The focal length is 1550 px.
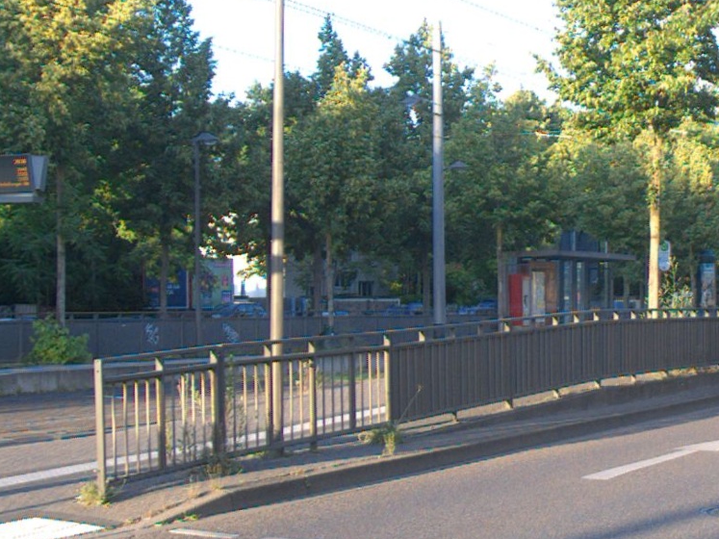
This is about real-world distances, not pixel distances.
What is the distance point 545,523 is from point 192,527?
7.92 feet

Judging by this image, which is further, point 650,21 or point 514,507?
point 650,21

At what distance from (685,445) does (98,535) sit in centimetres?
787

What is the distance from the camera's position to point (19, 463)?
13.5m

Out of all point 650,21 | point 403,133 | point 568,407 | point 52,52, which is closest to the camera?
point 568,407

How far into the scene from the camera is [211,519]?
11.0m

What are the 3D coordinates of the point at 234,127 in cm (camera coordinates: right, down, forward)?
(-486, -532, 6175)

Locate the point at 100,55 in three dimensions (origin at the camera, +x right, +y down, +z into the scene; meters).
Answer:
(-4.66, -3.70, 28.83)

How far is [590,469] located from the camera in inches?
545

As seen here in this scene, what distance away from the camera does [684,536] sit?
33.0 ft

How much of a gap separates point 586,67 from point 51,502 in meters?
13.8

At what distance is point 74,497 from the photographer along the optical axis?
37.5ft

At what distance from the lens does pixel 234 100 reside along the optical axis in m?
51.8

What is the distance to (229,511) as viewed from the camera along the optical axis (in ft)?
36.7

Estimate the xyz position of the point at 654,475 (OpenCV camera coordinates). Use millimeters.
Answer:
(2573, 1718, 13397)

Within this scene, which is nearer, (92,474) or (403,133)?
(92,474)

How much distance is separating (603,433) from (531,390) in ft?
3.21

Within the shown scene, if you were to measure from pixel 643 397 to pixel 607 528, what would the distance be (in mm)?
10525

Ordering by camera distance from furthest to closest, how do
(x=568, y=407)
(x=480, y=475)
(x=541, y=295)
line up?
(x=541, y=295)
(x=568, y=407)
(x=480, y=475)

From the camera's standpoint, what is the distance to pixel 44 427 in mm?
18268

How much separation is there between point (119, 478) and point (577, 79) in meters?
15.0

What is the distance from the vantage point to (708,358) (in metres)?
24.1

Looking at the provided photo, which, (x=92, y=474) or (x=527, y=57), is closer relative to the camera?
(x=92, y=474)
